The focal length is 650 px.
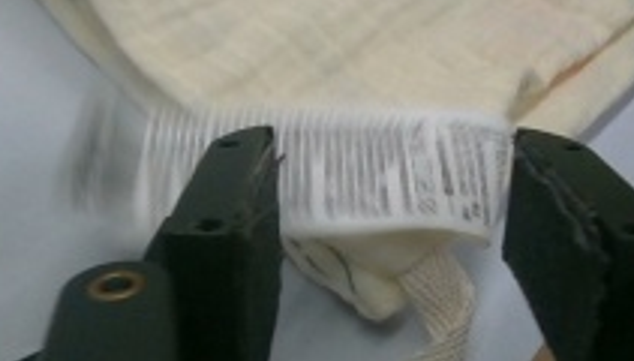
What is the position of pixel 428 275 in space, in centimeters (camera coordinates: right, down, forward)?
(2.3, 1.9, 13.1)

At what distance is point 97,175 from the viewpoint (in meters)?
0.14

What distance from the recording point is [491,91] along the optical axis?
16.6 centimetres

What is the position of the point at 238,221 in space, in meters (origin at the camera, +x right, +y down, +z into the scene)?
(-0.009, 0.005, 0.078)

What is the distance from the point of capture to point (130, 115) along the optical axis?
143 millimetres

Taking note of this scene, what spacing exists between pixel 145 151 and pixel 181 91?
0.02 m

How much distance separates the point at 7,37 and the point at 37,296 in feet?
0.23

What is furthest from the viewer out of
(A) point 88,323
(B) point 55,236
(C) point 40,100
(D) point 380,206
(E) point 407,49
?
(E) point 407,49

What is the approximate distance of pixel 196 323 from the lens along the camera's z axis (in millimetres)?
76

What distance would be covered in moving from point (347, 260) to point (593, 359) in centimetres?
4.9

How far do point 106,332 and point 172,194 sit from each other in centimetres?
6.1

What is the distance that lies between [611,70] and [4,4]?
16.4 cm

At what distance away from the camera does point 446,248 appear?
0.13m

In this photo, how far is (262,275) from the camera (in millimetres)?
87

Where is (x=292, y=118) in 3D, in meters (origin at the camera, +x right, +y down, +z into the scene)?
(-0.004, -0.011, 0.122)

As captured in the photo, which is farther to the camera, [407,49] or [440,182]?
[407,49]

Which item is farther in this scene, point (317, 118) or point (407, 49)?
point (407, 49)

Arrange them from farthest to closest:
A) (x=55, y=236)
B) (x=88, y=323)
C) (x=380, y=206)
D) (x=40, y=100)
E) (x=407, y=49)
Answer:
(x=407, y=49)
(x=40, y=100)
(x=55, y=236)
(x=380, y=206)
(x=88, y=323)

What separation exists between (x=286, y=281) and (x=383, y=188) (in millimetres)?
28

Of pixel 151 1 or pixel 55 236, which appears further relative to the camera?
pixel 151 1

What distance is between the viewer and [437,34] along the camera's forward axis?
18.0 cm

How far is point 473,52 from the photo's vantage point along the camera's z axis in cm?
17.8

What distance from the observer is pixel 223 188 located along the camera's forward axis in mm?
87
